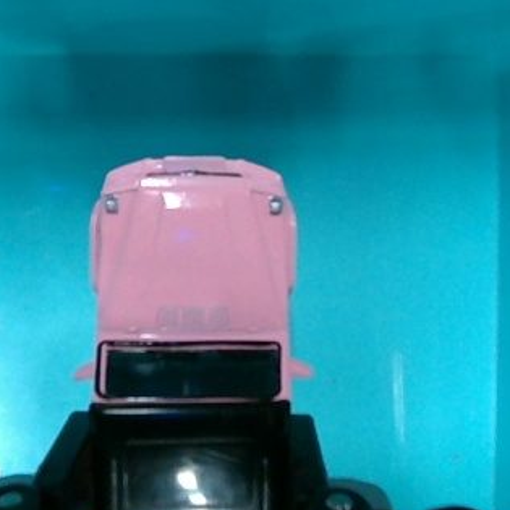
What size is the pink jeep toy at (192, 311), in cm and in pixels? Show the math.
True size ≈ 6.2 cm
Edges: (190, 157), (194, 401)
Apparent size = √((194 - 190)² + (401 - 157)²) = 244 px
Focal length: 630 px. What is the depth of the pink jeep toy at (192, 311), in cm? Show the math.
Depth = focal length × true size / apparent size = 630 × 6.2 / 244 = 16.0 cm
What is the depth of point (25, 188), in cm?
20.7
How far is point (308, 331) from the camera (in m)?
0.236
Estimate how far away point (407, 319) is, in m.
0.246
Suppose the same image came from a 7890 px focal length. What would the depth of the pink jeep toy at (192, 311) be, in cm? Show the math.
Depth = focal length × true size / apparent size = 7890 × 6.2 / 244 = 200.5 cm
